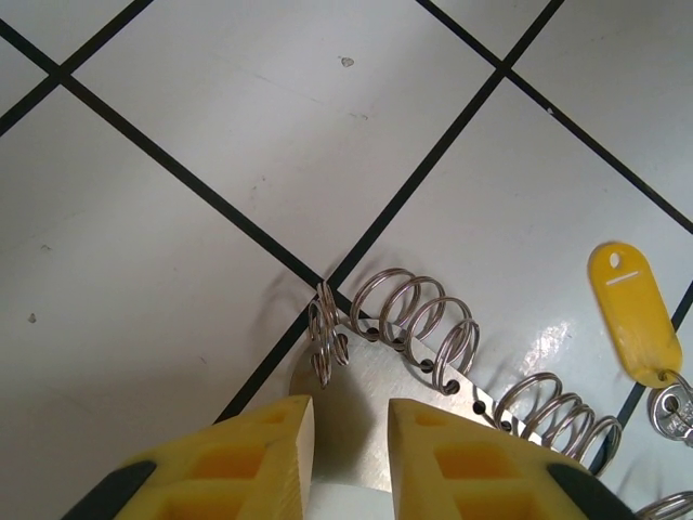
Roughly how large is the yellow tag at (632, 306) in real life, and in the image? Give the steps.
Physical size ≈ 5.0 cm
Edges: (608, 243), (663, 387)
Size in pixels = sqrt((663 - 608)^2 + (387 - 243)^2) = 154 px
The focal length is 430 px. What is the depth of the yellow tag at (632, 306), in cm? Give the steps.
Depth = focal length * physical size / size in pixels = 430 * 5.0 / 154 = 14.0 cm
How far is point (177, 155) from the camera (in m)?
0.13
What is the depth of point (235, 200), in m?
0.13
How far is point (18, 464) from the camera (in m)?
0.11
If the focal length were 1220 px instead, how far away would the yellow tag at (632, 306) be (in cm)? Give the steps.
Depth = focal length * physical size / size in pixels = 1220 * 5.0 / 154 = 39.6 cm
